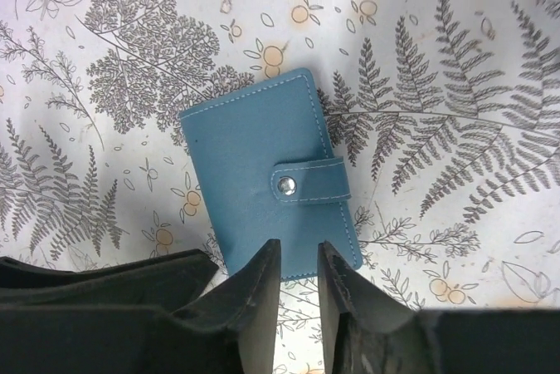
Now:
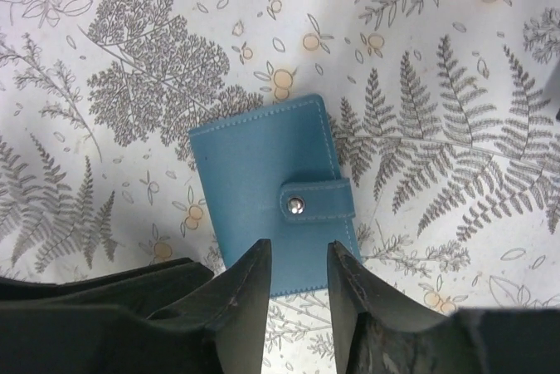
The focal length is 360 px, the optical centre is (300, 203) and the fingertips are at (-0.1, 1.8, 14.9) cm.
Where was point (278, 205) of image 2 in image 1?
[269, 187]
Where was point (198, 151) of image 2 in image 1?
[189, 134]
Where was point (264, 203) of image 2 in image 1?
[256, 185]
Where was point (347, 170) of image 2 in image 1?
[343, 149]
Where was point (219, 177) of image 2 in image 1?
[210, 160]
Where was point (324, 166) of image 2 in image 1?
[316, 144]
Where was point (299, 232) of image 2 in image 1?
[292, 215]
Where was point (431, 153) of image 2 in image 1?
[433, 127]
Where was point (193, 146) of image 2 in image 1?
[184, 129]
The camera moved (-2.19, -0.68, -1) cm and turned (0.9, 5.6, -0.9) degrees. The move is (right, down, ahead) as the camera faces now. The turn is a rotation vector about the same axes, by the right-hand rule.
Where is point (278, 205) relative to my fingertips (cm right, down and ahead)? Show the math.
Same point in image 1: (269, 187)
Lens distortion: small
Corrected for the turn = (269, 187) rotated by (-0.9, -5.6, 0.9) degrees = (233, 192)
Parallax in x = 233 - 278 = -45 px
Pixels from centre = 233 - 300 = -67 px
Depth = (focal length · move right - pixels from centre · move ahead) / parallax = (360 · (-2.19) - (-67) · (-1)) / (-45) = (-788.4 - 67) / (-45) = -855.4 / (-45) = 19.0 cm
Right of the camera = (x - centre x) · depth / focal length = (278 - 300) · 19.0 / 360 = -1.2 cm
Down from the camera = (y - centre y) · depth / focal length = (205 - 203) · 19.0 / 360 = 0.1 cm
From the fingertips = (right, down, depth) - fingertips = (-1.2, 0.1, 19.0) - (-0.1, 1.8, 14.9) = (-1.1, -1.7, 4.1) cm
Between the fingers? no
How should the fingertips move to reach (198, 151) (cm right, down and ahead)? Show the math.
Same point in image 1: (189, 134)
Lens distortion: small
Corrected for the turn = (189, 134) rotated by (-0.9, -5.6, 0.9) degrees = (151, 135)
Parallax in x = 151 - 198 = -47 px
Pixels from centre = 151 - 300 = -149 px
Depth = (focal length · move right - pixels from centre · move ahead) / parallax = (360 · (-2.19) - (-149) · (-1)) / (-47) = (-788.4 - 149) / (-47) = -937.4 / (-47) = 19.9 cm
Right of the camera = (x - centre x) · depth / focal length = (198 - 300) · 19.9 / 360 = -5.6 cm
Down from the camera = (y - centre y) · depth / focal length = (151 - 203) · 19.9 / 360 = -2.9 cm
From the fingertips = (right, down, depth) - fingertips = (-5.6, -2.9, 19.9) - (-0.1, 1.8, 14.9) = (-5.5, -4.7, 5.0) cm
Between the fingers? no
